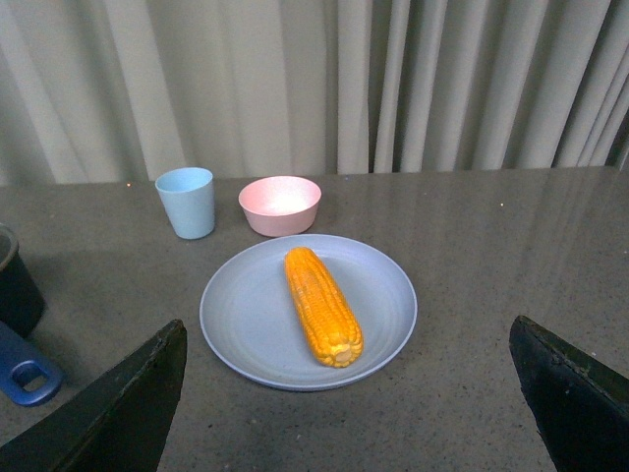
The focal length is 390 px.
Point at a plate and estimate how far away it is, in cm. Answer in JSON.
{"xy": [250, 322], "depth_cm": 41.1}
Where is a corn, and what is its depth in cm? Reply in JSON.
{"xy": [330, 326], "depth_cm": 35.0}
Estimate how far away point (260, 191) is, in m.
0.609
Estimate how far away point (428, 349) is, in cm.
38.2
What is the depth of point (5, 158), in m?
0.709
